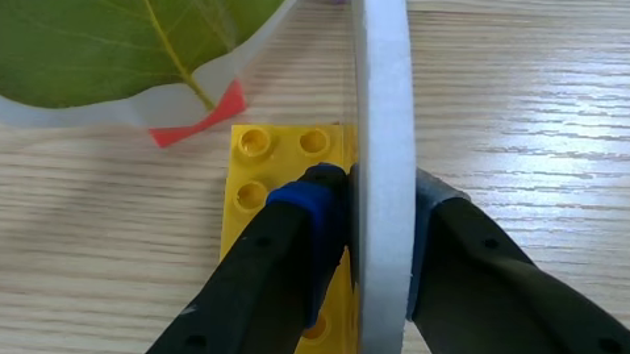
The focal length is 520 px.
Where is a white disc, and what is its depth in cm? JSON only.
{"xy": [384, 195], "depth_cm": 9.8}
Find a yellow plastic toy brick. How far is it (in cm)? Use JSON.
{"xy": [270, 155], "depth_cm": 18.4}
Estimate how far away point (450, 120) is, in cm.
17.4
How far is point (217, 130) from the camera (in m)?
0.175
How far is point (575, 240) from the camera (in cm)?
15.6
